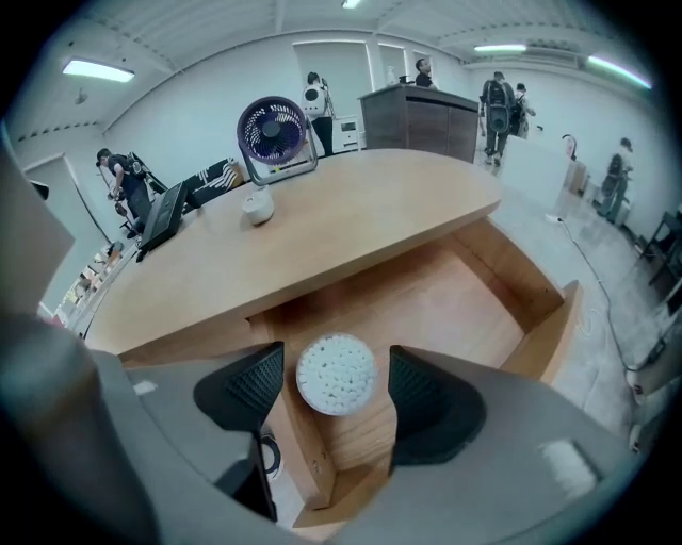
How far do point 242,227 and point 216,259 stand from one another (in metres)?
0.057

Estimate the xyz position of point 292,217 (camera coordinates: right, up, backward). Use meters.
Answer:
(-0.049, 0.051, -0.160)

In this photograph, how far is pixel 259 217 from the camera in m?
0.166

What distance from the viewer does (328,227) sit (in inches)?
5.27

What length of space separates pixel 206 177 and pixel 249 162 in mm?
3280

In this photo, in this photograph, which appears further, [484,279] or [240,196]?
[240,196]

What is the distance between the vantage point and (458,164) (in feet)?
0.798

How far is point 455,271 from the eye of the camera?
21.5cm

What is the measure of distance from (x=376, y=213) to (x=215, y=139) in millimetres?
3557

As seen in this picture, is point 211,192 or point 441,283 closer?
point 441,283

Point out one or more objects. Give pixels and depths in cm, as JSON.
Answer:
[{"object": "open wooden drawer", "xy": [458, 297], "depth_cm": 18.8}]

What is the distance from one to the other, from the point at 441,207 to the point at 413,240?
5.8 centimetres

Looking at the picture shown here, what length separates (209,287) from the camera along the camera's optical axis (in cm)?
10.9

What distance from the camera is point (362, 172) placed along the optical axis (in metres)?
0.243

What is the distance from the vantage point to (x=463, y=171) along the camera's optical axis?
20.9cm

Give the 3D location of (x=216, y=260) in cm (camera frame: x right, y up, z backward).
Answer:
(-11.9, 0.6, -13.4)

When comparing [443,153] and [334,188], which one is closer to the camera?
[334,188]

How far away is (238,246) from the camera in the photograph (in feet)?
0.469
